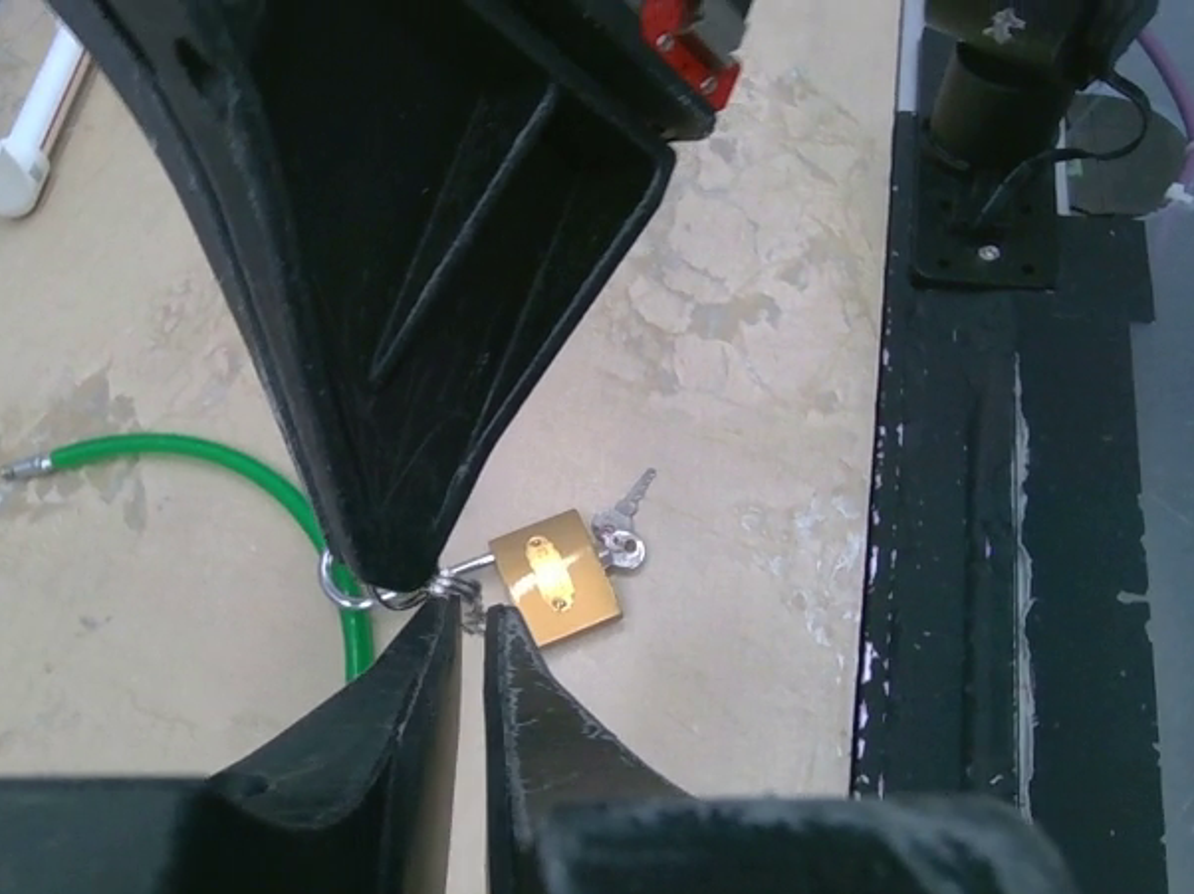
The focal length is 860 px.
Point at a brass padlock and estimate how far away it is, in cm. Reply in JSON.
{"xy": [554, 573], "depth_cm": 39.3}
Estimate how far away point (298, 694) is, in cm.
40.0
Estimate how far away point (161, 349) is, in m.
0.506
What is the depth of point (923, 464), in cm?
40.1
